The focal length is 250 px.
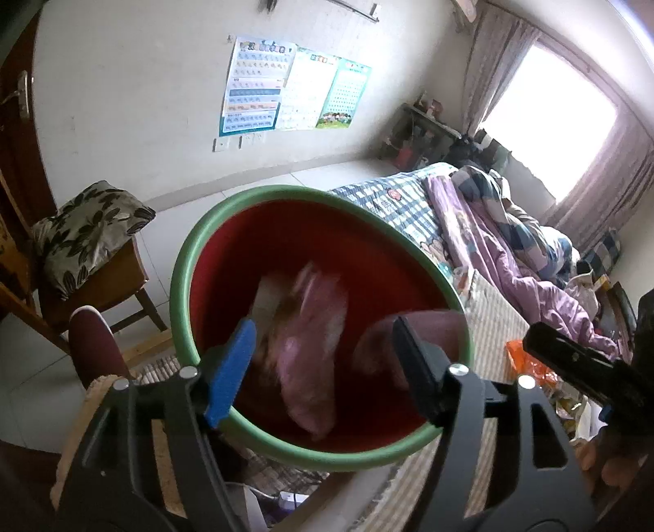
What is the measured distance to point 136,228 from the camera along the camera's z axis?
59.6cm

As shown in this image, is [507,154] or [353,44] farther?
[507,154]

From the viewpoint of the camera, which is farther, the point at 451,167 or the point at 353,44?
the point at 451,167

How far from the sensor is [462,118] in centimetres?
217.2

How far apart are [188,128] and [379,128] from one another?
192.2 cm

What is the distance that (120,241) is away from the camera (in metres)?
0.547

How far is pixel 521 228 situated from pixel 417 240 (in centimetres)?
83.5

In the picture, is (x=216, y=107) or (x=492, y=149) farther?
(x=492, y=149)

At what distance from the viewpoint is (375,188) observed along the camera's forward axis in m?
1.103

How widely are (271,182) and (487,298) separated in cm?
164.8

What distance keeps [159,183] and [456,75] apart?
2999 mm

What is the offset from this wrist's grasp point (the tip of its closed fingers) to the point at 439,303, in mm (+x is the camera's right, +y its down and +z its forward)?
(112, 12, 98)

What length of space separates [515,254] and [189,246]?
1.597m

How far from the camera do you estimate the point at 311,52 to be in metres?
1.139

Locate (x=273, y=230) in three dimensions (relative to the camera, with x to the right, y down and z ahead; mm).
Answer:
(-52, -27, 245)

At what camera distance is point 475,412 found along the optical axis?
0.052 metres

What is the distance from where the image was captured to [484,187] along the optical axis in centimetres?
132.5

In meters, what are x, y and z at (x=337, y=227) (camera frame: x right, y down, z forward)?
(0.012, -0.032, 0.269)

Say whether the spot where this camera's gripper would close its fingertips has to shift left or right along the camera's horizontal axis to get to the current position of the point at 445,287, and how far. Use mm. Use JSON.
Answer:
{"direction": "right", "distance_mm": 119}

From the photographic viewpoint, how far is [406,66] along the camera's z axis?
176.0 cm

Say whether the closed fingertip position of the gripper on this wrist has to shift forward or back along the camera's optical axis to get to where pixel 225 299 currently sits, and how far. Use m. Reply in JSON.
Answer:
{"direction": "forward", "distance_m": 0.108}

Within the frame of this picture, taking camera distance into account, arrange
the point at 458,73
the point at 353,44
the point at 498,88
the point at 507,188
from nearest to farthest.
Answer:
the point at 353,44 → the point at 507,188 → the point at 498,88 → the point at 458,73

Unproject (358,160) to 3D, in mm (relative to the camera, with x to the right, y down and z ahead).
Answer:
(339, -996, 2451)

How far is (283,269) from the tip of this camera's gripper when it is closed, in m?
0.159

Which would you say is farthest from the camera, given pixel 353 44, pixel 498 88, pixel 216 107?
pixel 498 88

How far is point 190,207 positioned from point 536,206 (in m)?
3.190

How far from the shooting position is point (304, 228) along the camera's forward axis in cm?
26.0
